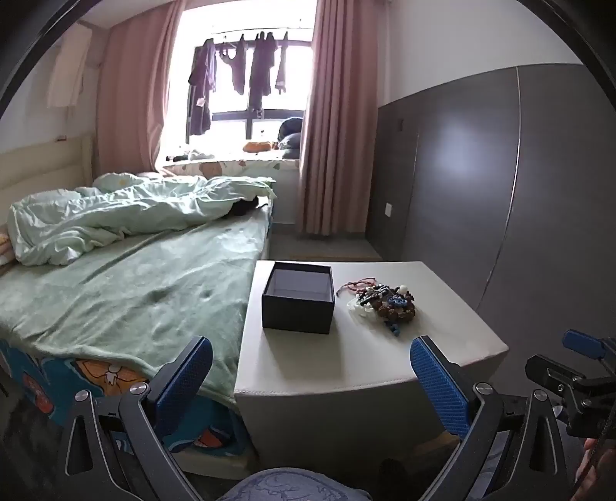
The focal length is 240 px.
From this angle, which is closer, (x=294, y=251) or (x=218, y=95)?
(x=294, y=251)

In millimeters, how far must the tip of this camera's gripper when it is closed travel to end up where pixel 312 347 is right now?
203

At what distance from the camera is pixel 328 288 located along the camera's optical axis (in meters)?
0.376

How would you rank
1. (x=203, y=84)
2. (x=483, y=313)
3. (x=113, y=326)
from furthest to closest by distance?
(x=203, y=84), (x=483, y=313), (x=113, y=326)

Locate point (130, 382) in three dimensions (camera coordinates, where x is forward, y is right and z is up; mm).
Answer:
(220, -239, -153)

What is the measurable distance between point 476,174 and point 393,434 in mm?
924

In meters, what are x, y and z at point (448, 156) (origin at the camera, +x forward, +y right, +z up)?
(0.878, 0.644, 0.518)

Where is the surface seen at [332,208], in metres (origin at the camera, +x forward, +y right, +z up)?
(1.857, 0.183, 0.472)

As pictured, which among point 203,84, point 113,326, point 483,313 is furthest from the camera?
point 203,84

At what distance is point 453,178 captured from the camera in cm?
87.1

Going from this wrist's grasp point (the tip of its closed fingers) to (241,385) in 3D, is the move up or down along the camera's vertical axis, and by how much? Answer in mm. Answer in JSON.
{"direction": "down", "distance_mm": 103}

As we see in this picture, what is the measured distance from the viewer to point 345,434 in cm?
31.2

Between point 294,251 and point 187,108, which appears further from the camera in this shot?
point 187,108

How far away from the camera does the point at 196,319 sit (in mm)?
346

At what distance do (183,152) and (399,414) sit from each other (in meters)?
2.776

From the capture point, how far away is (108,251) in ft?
1.794

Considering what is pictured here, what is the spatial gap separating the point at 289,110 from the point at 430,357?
9.669 ft

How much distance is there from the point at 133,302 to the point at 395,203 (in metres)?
1.519

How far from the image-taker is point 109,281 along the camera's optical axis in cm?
40.1

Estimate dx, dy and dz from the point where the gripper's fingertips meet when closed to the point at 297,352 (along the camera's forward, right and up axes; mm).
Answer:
(178, -16, -80)

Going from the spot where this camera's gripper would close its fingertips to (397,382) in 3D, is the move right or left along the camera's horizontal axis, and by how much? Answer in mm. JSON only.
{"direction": "right", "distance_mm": 110}

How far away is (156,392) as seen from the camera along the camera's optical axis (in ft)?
0.197

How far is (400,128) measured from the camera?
51.32 inches

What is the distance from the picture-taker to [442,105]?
0.828m

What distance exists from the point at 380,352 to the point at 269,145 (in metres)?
2.466

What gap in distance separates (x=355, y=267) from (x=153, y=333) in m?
0.450

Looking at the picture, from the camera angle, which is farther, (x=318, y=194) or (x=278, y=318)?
(x=318, y=194)
